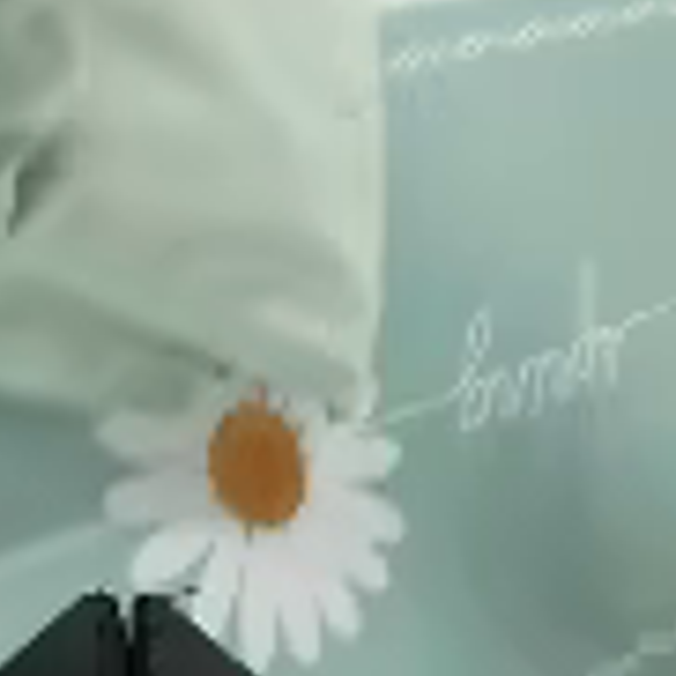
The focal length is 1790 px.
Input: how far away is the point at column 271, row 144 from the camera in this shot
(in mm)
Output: Somewhere near 563 mm.
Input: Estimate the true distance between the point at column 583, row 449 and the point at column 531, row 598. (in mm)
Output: About 63 mm.
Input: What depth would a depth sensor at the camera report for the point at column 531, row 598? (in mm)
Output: The point at column 531, row 598 sits about 600 mm away.
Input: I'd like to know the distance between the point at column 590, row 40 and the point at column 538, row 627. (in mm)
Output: 229 mm or so.
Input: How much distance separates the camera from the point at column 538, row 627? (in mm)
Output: Somewhere near 600 mm.
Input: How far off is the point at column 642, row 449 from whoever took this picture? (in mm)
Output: It's roughly 660 mm from the lens.
